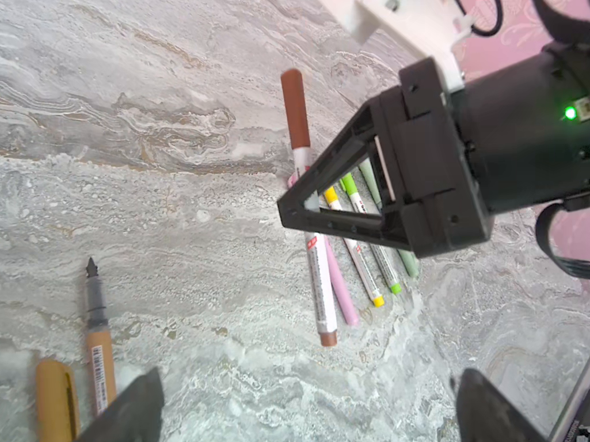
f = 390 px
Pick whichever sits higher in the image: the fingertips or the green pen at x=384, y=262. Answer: The green pen at x=384, y=262
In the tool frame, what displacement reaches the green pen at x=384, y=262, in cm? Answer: Right by 7.7 cm, down by 16.2 cm, forward by 24.4 cm
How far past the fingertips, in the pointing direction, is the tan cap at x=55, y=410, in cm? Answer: 6.4 cm
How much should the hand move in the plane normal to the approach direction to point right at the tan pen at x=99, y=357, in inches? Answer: Left by 4.6 in, down by 3.8 in
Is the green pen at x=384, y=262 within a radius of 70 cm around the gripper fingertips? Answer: Yes
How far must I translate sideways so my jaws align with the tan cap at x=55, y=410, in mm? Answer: Left by 127 mm
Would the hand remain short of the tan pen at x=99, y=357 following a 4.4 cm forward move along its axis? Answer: Yes
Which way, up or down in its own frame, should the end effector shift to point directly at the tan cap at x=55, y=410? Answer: Down
